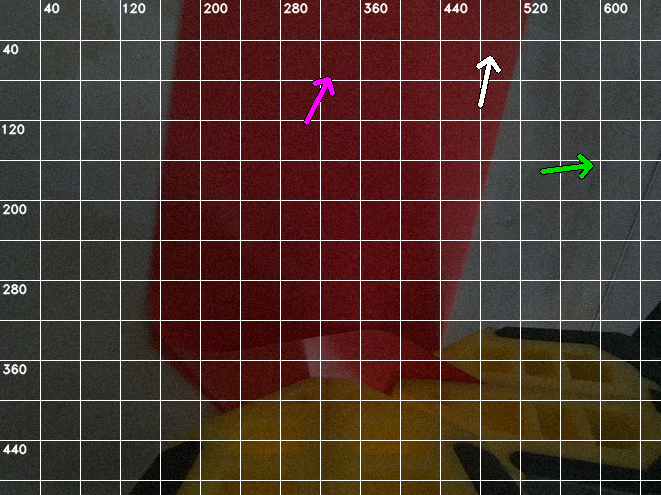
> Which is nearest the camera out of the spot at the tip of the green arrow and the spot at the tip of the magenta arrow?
The spot at the tip of the magenta arrow.
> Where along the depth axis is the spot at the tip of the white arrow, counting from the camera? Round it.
11 centimeters.
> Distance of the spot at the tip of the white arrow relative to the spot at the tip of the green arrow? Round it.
13 centimeters.
